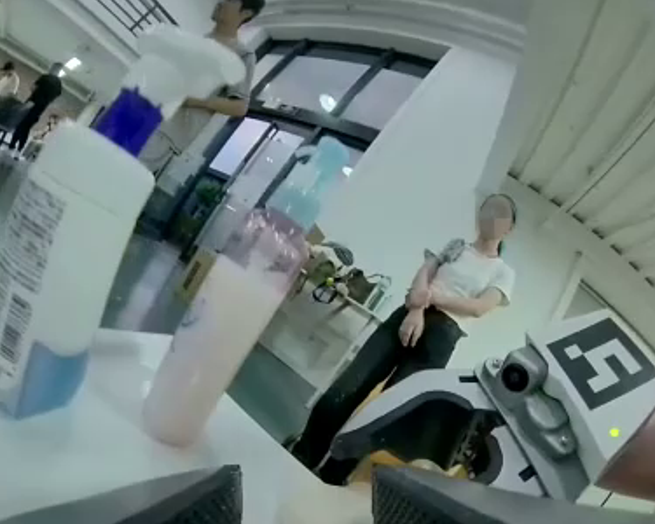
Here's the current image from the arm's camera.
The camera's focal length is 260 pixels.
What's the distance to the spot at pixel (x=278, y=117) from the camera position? 361 cm.
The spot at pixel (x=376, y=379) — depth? Roughly 95 cm from the viewpoint.
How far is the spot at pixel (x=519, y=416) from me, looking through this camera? The depth is 13 cm.
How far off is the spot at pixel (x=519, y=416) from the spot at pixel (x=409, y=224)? About 233 cm.
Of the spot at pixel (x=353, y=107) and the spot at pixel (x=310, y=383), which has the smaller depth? The spot at pixel (x=310, y=383), by the look of it.
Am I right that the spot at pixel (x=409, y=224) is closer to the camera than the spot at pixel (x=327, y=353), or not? no
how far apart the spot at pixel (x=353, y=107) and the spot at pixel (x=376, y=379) Roughly 347 cm in a straight line.
